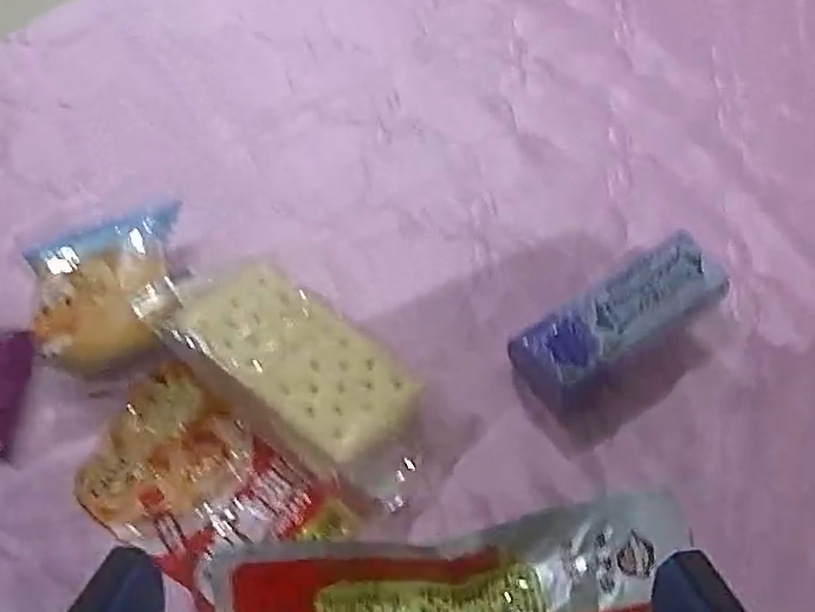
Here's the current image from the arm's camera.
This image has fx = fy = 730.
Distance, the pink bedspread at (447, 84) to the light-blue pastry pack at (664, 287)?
13.8 cm

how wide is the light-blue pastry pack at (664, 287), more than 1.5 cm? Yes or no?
Yes

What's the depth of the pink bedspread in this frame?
30.2 cm

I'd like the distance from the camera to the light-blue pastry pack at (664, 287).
22.8 cm

